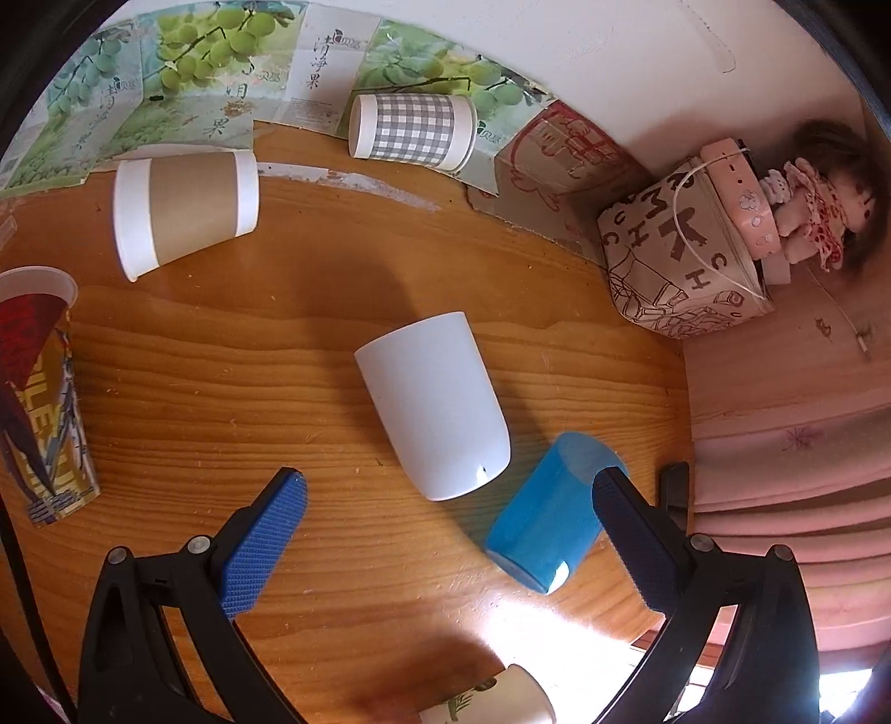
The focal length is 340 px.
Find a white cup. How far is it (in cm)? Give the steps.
Pixel: (434, 404)
Endpoints: (405, 326), (472, 491)
Apparent span = sqrt((472 - 405)^2 + (491 - 326)^2) = 178 px
Real span ≈ 8.8 cm
Depth = focal length * real span / apparent span = 340 * 8.8 / 178 = 16.8 cm
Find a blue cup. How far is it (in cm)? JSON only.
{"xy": [548, 515], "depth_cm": 18.7}
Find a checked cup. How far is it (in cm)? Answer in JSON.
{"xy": [412, 132], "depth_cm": 19.4}
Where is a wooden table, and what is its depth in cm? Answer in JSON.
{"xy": [222, 378], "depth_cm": 16.0}
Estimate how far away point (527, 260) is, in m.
0.288
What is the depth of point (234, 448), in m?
0.157
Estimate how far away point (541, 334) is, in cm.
27.7
